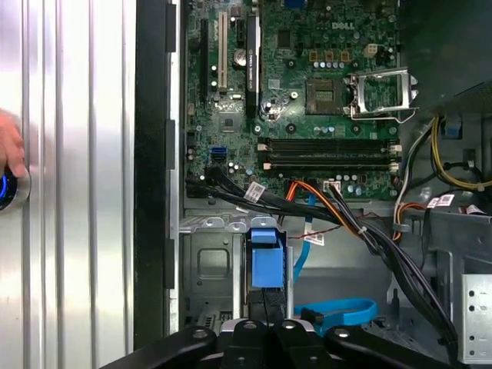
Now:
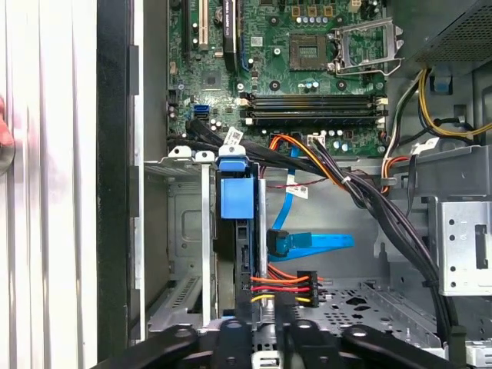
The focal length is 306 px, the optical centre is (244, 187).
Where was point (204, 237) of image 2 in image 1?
[235, 303]
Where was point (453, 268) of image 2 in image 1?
[472, 337]
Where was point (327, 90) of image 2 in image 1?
[342, 134]
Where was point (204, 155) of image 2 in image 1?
[236, 226]
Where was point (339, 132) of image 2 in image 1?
[353, 177]
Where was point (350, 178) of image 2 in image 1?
[366, 228]
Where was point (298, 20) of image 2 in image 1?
[315, 64]
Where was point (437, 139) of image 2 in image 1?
[452, 196]
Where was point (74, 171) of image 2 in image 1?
[90, 208]
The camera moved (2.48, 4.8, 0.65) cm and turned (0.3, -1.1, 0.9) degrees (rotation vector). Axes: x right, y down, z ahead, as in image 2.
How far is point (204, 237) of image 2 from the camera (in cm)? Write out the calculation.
Match in image 1: (235, 303)
Lens distortion: small
Corrected for the turn = (235, 303) rotated by (-0.3, 1.1, -0.9) degrees = (243, 305)
Parallax in y = 305 - 237 = 68 px
Pixels from centre = 305 - 187 = 118 px
Depth = (focal length × move down - pixels from centre × move ahead) / parallax = (306 × 4.8 - 118 × 0.65) / 68 = (1468.8 - 76.7) / 68 = 1392.1 / 68 = 20.5 cm
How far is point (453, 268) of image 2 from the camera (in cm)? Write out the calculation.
Match in image 1: (472, 337)
Lens distortion: small
Corrected for the turn = (472, 337) rotated by (-0.3, 1.1, -0.9) degrees = (484, 338)
Parallax in y = 338 - 268 = 70 px
Pixels from centre = 338 - 187 = 151 px
Depth = (focal length × move down - pixels from centre × move ahead) / parallax = (306 × 4.8 - 151 × 0.65) / 70 = (1468.8 - 98.15) / 70 = 1370.65 / 70 = 19.6 cm
